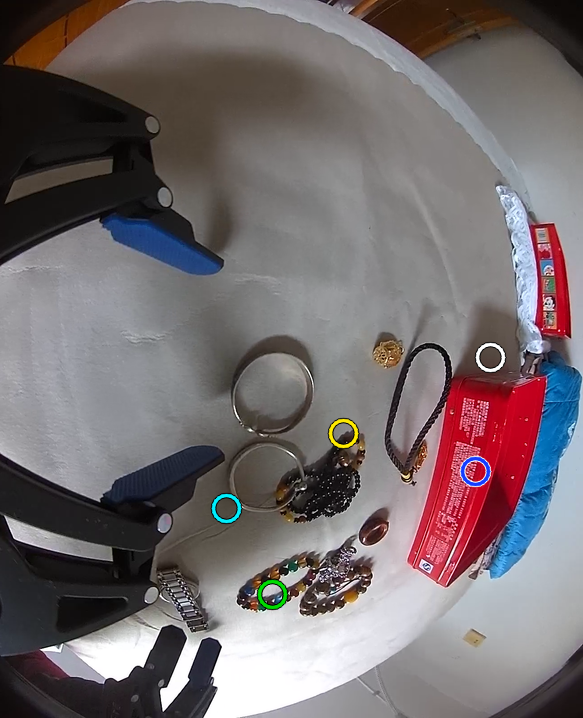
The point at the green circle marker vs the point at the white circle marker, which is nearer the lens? point at the green circle marker
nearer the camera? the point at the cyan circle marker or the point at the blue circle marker point at the cyan circle marker
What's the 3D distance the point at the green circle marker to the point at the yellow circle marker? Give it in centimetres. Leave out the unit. 15.4
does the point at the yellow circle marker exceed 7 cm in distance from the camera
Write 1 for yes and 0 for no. 1
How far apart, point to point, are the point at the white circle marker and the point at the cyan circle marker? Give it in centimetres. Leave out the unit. 34.0
